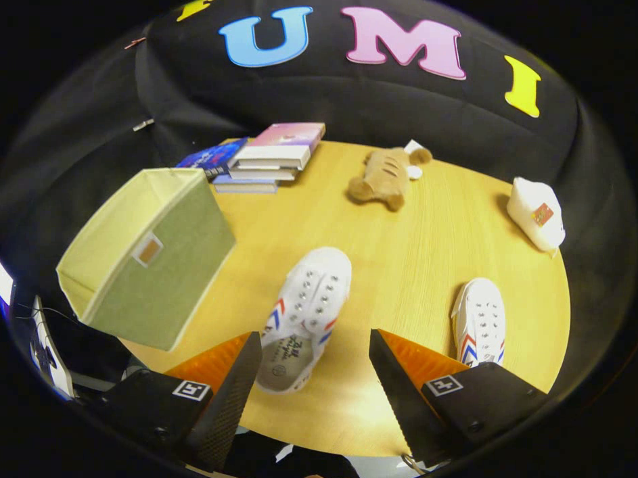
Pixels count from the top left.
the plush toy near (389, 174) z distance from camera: 415 millimeters.
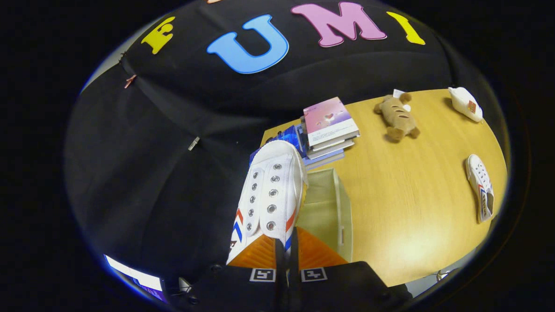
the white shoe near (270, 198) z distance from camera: 143 millimeters.
